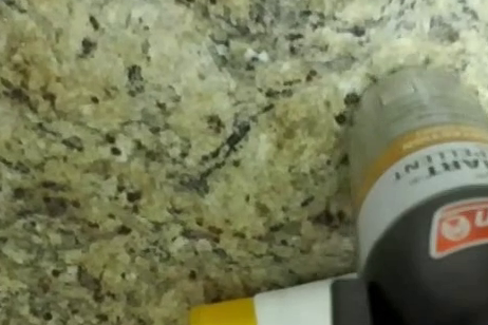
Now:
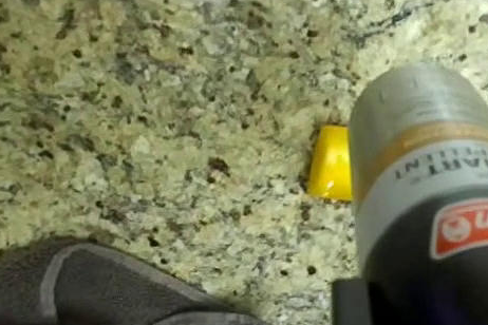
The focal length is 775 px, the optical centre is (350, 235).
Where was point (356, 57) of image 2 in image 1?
[204, 206]
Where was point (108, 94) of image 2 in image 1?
out of view
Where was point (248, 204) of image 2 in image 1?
out of view
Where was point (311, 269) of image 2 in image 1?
out of view
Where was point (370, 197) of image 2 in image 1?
moved
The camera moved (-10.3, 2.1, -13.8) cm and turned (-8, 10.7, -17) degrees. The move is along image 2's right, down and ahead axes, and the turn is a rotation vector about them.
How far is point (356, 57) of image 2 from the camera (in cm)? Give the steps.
Same point in image 1: (204, 206)
Lens distortion: small
Corrected for the turn = (204, 206) rotated by (8, -10.7, 17) degrees = (77, 26)
Shift in x = 77 - 356 = -279 px
Pixels from centre = 77 - 350 = -273 px
Depth = (focal length * move right - pixels from centre * move ahead) / shift = (775 * (-10.3) - (-273) * (-13.8)) / (-279) = (-7982.5 - 3767.4) / (-279) = -11749.9 / (-279) = 42.1 cm
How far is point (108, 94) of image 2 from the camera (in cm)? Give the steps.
Same point in image 1: out of view, so can't triangulate
Depth: about 42.1 cm
